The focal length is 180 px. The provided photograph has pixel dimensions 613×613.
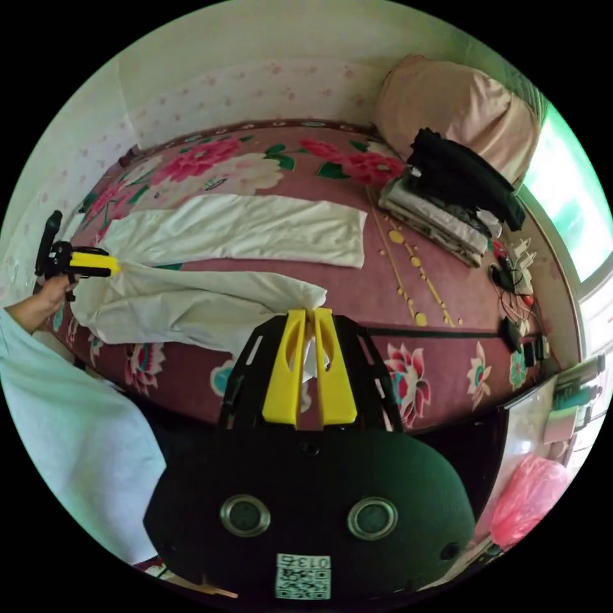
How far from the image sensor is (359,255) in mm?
445

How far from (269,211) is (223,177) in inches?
16.29

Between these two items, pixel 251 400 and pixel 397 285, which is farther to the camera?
pixel 397 285

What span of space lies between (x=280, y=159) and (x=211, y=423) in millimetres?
1064

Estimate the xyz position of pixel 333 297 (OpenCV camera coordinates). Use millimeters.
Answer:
(58, -38, 417)

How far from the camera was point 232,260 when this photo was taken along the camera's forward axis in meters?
0.437

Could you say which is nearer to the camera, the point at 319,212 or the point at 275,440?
the point at 275,440

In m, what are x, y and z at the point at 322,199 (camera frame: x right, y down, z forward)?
(0.049, -0.401, 0.562)

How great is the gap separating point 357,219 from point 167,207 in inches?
30.17

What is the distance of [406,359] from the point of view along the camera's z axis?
376 millimetres

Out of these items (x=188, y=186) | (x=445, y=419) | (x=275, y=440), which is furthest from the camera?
(x=188, y=186)

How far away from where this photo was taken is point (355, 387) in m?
0.070

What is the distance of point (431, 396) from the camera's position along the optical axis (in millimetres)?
350

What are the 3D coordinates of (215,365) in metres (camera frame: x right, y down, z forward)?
(-0.202, 0.113, 0.350)

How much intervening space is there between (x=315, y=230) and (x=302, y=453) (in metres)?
0.516

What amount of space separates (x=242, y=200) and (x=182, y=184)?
46.5cm

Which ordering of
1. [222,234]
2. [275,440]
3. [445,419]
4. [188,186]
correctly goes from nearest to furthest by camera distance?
[275,440] < [445,419] < [222,234] < [188,186]

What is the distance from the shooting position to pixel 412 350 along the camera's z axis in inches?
15.12

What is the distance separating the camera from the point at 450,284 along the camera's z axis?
45.7 centimetres

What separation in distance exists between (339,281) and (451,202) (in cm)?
47.4

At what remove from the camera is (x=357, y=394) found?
0.067m

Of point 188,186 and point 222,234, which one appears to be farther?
point 188,186

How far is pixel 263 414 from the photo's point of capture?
6.0cm
